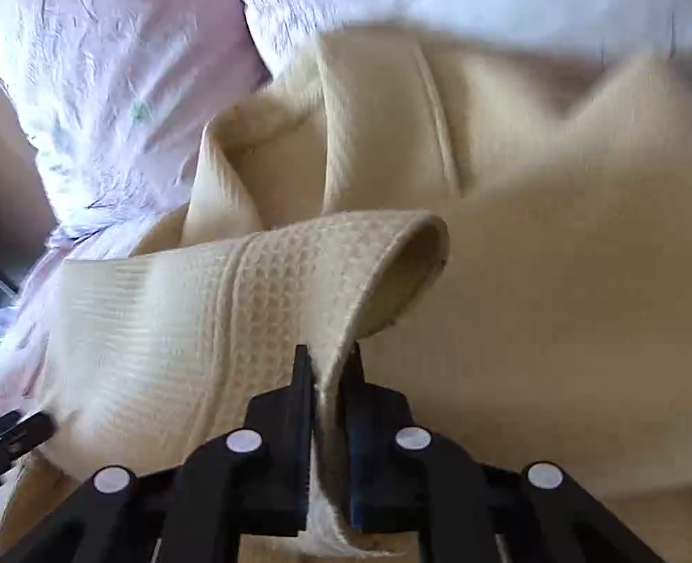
What distance separates the surface at 543,81 from the camera?
about 204 mm
Now find how far the surface at 329,35 is from the surface at 248,174.
about 131 mm
I'd like the distance from the camera to the surface at 369,123.
about 241 mm
Estimate the camera's range to the surface at 329,35.
about 256 mm
Which sits further from the lens, the surface at 38,296 or the surface at 248,174?
the surface at 38,296
The surface at 147,522 nearer to the lens than the surface at 215,99? (yes/no)
yes
